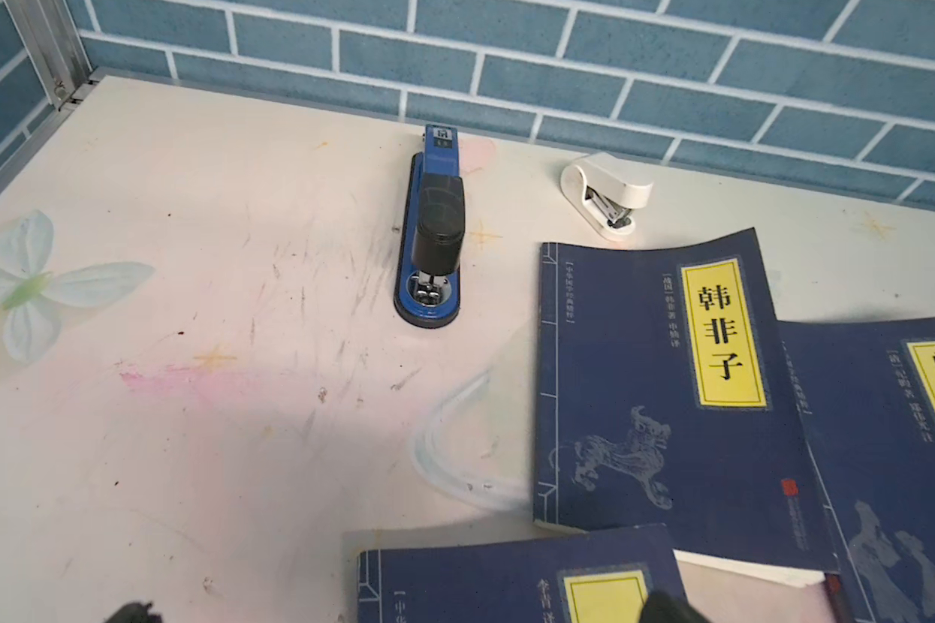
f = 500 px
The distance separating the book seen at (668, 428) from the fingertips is 21.8 cm.
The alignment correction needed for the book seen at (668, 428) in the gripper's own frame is 14.0 cm to the right and 7.8 cm down.
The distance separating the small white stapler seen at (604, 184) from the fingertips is 32.4 cm.
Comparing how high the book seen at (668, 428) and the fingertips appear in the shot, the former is higher.
